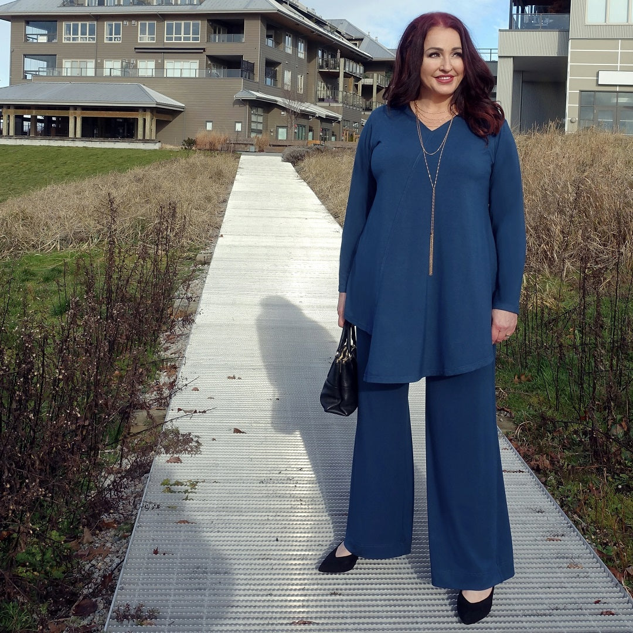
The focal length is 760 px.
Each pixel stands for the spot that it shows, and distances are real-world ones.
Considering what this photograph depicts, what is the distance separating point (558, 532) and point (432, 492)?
97 centimetres

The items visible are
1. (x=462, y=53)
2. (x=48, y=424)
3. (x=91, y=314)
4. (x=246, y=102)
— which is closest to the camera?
(x=462, y=53)

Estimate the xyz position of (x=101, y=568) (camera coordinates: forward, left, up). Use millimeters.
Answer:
(3148, 888, -1037)

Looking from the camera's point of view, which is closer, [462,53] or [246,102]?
[462,53]

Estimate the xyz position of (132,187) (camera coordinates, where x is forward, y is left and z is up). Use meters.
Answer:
(13.58, 3.27, 2.29)

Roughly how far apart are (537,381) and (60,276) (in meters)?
5.43

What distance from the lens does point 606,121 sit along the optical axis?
30.0 meters

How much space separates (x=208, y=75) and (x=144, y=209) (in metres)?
40.4

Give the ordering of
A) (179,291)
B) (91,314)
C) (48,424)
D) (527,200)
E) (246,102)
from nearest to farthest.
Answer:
1. (48,424)
2. (91,314)
3. (179,291)
4. (527,200)
5. (246,102)

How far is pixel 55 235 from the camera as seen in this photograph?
10328 millimetres

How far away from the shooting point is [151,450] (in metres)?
4.12

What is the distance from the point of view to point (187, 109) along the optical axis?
49.0 meters

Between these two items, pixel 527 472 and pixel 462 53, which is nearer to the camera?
pixel 462 53

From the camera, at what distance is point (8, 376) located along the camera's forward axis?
12.2 feet

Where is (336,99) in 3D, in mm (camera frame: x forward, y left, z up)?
(59188, -1566, 16776)

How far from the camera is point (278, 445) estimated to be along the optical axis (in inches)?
170

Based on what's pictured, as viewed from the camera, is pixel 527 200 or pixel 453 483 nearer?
pixel 453 483

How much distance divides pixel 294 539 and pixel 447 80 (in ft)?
6.52

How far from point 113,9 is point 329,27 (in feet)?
62.5

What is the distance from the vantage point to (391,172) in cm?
271

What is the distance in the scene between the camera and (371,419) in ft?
9.37

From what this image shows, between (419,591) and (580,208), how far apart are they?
6.27 meters

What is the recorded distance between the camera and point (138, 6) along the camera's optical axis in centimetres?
4941
